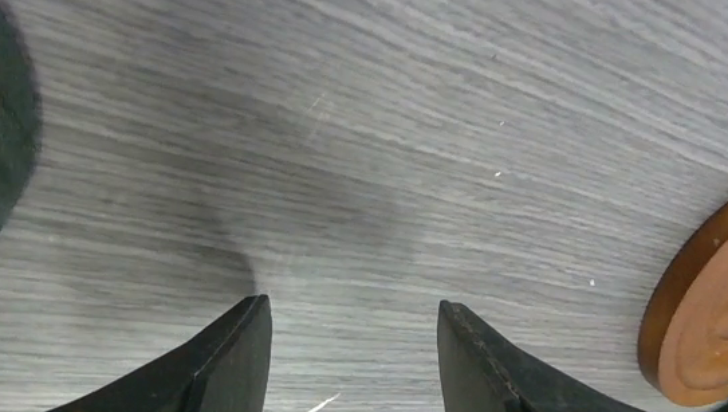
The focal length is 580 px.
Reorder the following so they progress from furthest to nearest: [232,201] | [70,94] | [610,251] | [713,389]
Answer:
[713,389] → [610,251] → [232,201] → [70,94]

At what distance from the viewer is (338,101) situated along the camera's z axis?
5.50 inches

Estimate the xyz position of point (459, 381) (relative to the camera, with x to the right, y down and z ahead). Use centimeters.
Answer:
(1.9, 3.5, 11.2)

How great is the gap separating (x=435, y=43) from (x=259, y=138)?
0.160 ft

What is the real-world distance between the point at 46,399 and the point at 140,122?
0.246 ft

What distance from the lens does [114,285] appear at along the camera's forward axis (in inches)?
5.36

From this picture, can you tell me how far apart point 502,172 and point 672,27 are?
66 mm

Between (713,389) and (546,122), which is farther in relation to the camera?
(713,389)

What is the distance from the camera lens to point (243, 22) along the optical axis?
124 mm

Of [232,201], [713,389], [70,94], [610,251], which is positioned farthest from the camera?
[713,389]

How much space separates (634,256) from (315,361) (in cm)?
12.4

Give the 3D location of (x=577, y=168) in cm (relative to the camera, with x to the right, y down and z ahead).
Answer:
(6.6, -1.1, 18.0)

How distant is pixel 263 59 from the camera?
12.9 cm

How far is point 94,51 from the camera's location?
115mm

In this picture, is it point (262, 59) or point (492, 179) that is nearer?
point (262, 59)

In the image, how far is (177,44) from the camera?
0.120m

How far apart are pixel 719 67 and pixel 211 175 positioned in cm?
16.3

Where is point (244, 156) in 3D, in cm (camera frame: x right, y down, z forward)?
(-2.8, -1.1, 13.6)

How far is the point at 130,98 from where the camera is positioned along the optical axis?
0.121m

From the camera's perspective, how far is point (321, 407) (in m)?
0.180

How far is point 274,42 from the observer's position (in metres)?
0.128

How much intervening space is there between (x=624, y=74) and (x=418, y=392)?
0.120 metres

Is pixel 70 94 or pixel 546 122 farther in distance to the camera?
pixel 546 122
